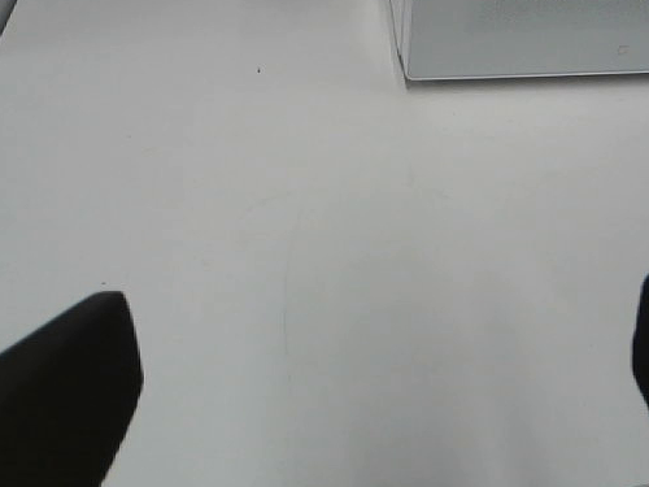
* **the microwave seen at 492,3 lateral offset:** 3.4 in to the right
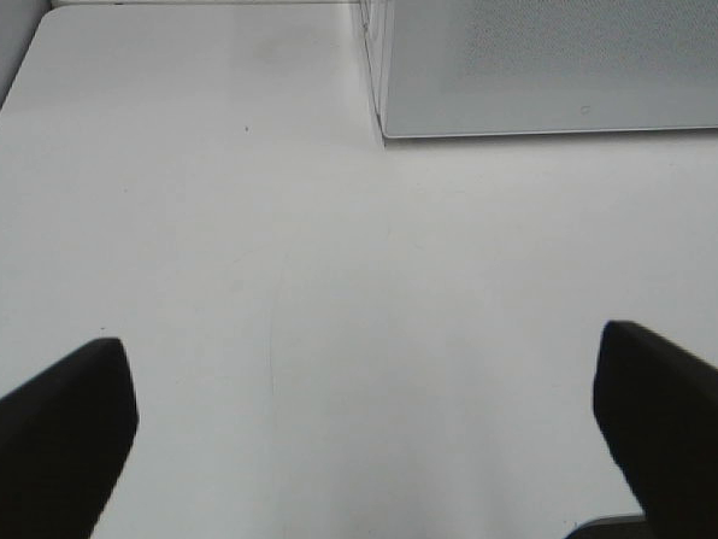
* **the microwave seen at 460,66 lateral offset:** 3.2 in to the right
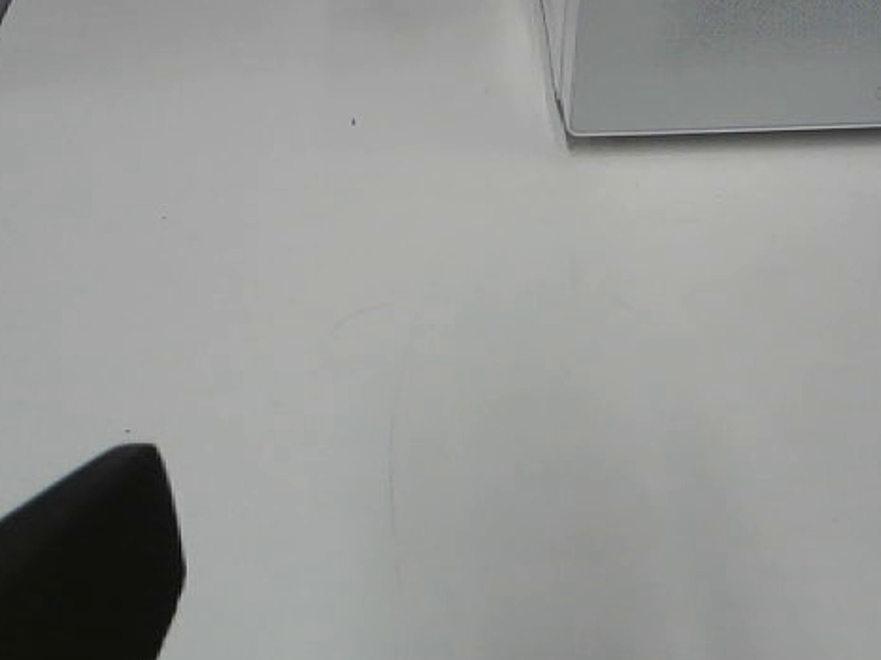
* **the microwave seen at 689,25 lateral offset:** 3.4 in to the right
